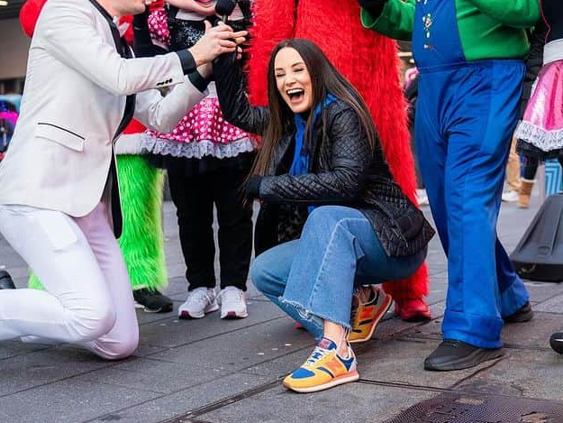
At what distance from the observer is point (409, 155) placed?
4.35 metres

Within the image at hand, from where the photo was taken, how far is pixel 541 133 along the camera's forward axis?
3477 millimetres

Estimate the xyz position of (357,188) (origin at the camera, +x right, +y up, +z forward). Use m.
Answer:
(0.28, 0.08, 3.69)

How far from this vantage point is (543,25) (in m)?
3.72

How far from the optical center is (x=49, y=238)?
12.4 ft

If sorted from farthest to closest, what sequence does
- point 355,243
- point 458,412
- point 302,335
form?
1. point 302,335
2. point 355,243
3. point 458,412

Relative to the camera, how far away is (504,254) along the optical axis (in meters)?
4.30

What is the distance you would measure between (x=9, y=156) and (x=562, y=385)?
7.33 feet

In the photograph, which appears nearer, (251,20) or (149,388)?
(149,388)

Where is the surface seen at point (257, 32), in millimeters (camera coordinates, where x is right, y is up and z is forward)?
(-108, 795, 4438)

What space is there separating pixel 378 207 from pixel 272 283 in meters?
0.52

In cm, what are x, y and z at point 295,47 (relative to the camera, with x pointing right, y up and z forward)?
(5, 63, 384)

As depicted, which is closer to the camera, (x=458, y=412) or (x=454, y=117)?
(x=458, y=412)

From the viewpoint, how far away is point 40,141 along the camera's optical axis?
12.6ft

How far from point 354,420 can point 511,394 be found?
0.56 metres

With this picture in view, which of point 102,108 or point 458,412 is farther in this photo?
point 102,108

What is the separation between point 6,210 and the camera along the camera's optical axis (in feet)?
12.7

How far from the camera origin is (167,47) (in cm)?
479

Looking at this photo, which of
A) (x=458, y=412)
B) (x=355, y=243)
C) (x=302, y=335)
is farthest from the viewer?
(x=302, y=335)

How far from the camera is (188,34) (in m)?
4.69

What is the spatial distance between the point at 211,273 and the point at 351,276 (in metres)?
1.44

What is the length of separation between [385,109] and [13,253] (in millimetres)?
4469

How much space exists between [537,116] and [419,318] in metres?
1.30
